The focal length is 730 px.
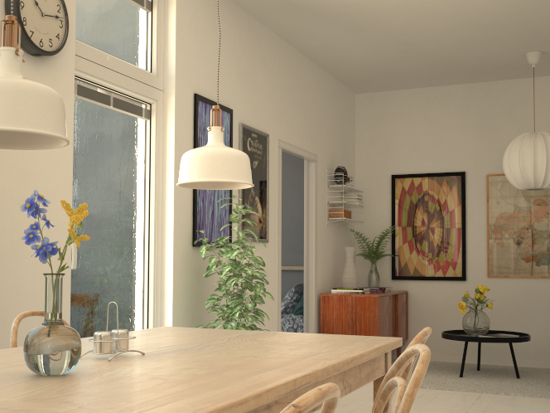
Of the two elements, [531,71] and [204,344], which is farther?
[531,71]

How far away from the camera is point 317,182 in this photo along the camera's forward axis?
7.02m

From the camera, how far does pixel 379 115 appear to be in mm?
8141

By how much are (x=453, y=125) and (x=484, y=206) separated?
0.91 metres

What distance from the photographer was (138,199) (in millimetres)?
4381

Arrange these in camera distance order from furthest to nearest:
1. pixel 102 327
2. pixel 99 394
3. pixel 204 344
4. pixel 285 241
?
pixel 285 241, pixel 102 327, pixel 204 344, pixel 99 394

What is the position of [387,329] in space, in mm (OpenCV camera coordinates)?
(1068, 1172, 6999)

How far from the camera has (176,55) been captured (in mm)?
4618

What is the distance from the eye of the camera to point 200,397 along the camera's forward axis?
4.16ft

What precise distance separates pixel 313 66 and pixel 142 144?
2959 mm

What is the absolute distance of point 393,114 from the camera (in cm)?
809

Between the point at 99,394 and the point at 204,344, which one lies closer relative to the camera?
the point at 99,394

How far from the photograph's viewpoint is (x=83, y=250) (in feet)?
12.7

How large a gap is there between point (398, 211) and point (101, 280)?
4576 millimetres

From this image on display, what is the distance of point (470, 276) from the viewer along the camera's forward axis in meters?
7.64

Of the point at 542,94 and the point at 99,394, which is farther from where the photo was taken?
the point at 542,94

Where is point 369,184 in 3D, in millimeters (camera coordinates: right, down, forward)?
(1033, -240, 8134)

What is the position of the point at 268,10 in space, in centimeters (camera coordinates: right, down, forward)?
(-5, -147, 557)

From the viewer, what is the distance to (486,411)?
5.03 meters

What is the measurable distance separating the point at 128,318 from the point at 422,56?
393 centimetres

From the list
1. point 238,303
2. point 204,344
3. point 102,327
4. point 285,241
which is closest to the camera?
point 204,344

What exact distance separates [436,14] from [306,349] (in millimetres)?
4252

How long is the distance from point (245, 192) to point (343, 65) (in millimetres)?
2234
